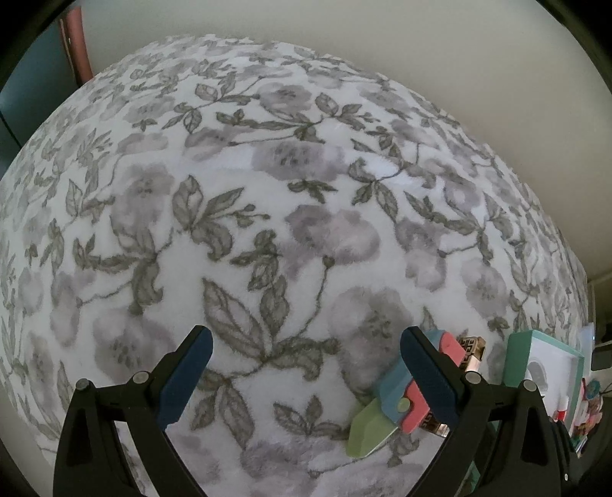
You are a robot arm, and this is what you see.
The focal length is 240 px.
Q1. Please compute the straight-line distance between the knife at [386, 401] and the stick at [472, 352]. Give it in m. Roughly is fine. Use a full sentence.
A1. The real-world distance between the knife at [386, 401] and the stick at [472, 352] is approximately 0.08 m.

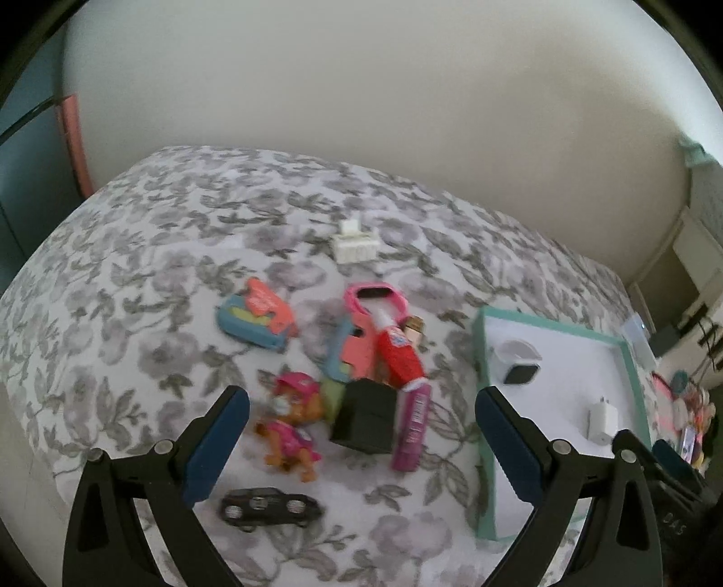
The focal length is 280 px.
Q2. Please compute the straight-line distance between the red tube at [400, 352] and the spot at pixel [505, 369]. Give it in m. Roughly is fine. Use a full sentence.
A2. The real-world distance between the red tube at [400, 352] and the spot at pixel [505, 369] is approximately 0.11 m.

